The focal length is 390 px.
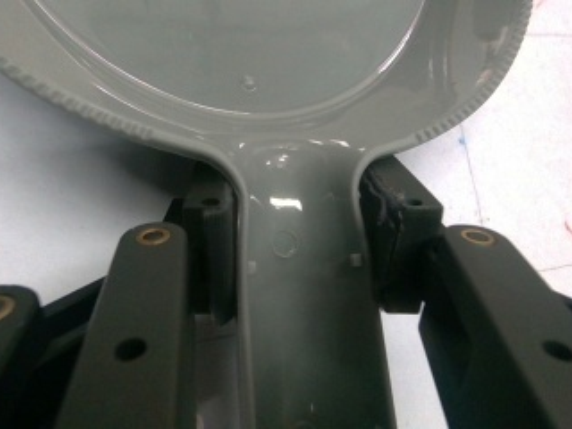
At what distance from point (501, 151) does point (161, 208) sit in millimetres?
121

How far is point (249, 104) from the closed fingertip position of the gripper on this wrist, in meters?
0.03

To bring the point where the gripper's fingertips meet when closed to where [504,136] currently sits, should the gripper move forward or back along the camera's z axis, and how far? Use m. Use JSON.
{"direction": "forward", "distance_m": 0.038}

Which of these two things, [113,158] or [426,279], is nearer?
[426,279]

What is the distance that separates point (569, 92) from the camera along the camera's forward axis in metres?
0.16

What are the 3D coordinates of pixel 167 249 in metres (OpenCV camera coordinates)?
(-0.022, 0.007, 0.072)

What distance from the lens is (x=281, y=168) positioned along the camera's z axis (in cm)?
9.9

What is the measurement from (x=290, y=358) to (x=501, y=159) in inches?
4.34

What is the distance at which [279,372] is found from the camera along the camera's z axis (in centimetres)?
8.2

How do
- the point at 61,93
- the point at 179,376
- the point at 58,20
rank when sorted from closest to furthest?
the point at 179,376, the point at 61,93, the point at 58,20

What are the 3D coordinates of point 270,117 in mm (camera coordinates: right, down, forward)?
(-5, -29, 115)

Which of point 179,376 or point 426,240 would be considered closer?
point 179,376

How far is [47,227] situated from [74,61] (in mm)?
43

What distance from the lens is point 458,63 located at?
0.393 ft

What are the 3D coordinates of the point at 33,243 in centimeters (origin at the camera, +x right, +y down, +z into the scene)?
(-6.4, 0.7, 9.5)

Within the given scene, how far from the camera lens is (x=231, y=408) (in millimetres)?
102

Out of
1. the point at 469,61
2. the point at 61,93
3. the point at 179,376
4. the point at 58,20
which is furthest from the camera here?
the point at 469,61

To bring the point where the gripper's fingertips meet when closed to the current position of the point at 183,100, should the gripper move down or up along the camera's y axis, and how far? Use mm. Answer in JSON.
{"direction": "up", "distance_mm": 28}

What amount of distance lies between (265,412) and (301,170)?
0.184ft

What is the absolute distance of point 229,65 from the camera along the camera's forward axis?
11.3 centimetres

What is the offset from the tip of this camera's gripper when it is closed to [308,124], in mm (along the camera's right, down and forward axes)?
(7, -21, 4)

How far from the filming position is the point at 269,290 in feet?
0.29

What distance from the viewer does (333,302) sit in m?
0.09

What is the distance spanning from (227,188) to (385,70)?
0.07 meters

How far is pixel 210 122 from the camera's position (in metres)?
0.11

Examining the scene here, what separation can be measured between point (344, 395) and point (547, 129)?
0.13 metres

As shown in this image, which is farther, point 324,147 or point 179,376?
point 324,147
